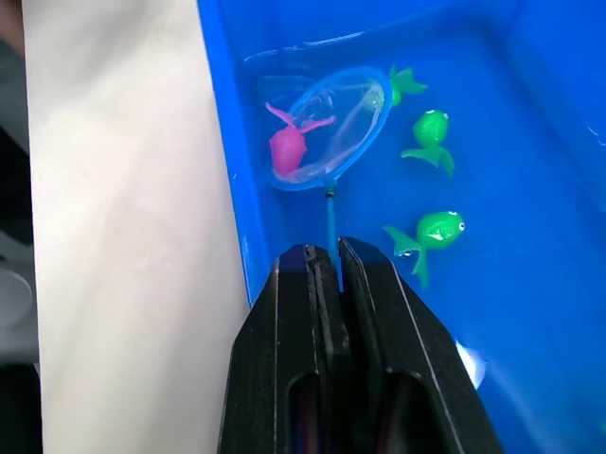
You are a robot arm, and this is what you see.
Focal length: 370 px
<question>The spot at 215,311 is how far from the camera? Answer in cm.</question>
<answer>approx. 21.0 centimeters</answer>
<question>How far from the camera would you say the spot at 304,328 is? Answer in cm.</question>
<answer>approx. 6.0 centimeters</answer>
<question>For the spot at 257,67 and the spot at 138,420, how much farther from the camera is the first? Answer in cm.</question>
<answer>approx. 3.5 centimeters</answer>
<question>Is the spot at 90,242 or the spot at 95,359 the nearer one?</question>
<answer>the spot at 95,359</answer>
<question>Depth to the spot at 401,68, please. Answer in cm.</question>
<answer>approx. 22.4 centimeters</answer>
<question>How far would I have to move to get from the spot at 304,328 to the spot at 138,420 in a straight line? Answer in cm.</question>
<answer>approx. 18.1 centimeters</answer>
